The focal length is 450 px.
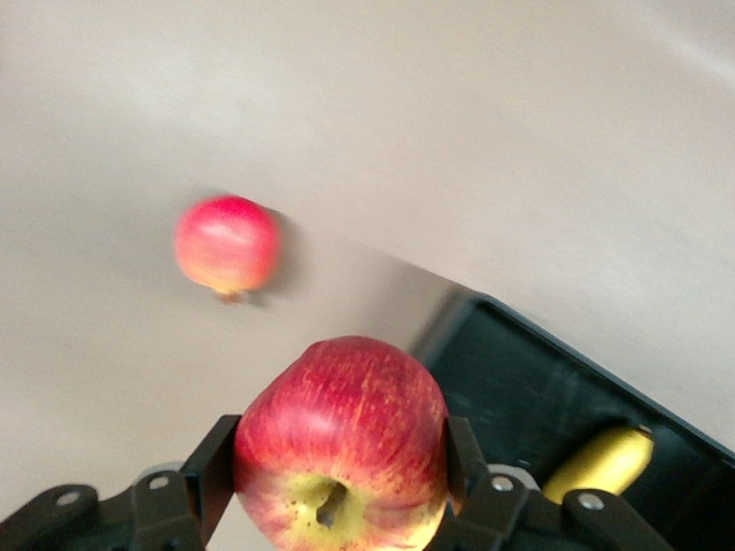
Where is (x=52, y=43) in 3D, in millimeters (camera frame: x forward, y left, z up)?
(378, 273, 203)

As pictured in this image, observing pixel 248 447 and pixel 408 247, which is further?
pixel 408 247

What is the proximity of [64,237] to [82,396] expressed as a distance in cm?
15.5

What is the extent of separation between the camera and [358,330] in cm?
40.4

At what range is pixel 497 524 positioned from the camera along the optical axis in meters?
0.091

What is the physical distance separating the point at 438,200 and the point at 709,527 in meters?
0.390

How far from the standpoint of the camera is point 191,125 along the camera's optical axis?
1.256 feet

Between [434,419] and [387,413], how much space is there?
0.018 m

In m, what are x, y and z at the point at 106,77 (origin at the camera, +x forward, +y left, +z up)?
(0.380, 0.228, 0.175)

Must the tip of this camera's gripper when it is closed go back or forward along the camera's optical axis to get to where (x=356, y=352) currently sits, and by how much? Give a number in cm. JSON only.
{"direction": "back", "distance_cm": 2.3}

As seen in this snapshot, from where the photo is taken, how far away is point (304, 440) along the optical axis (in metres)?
0.119

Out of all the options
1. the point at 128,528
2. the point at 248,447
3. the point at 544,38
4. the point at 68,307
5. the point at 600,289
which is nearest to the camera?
the point at 128,528

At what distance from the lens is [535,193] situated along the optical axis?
0.377 meters

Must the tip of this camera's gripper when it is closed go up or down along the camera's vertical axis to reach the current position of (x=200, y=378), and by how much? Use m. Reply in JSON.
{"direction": "down", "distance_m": 0.030}

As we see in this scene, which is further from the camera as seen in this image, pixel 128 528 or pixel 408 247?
pixel 408 247

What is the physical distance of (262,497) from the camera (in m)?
0.127

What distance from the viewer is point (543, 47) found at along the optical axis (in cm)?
35.9

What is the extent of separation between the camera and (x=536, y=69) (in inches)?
14.23

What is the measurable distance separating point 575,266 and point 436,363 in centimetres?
14.8

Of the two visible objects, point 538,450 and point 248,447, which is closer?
point 248,447

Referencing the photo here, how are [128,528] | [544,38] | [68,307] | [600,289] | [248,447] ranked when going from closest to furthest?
[128,528]
[248,447]
[544,38]
[600,289]
[68,307]

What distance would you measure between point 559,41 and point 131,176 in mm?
381

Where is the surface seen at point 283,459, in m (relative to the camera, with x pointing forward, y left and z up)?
(0.120, 0.024, -0.049)

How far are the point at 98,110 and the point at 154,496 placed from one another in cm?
39.2

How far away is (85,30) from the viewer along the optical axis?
0.375m

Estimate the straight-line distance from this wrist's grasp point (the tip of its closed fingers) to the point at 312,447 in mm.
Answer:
50

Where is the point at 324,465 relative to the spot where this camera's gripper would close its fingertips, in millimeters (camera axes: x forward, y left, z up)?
(-47, 2, 13)
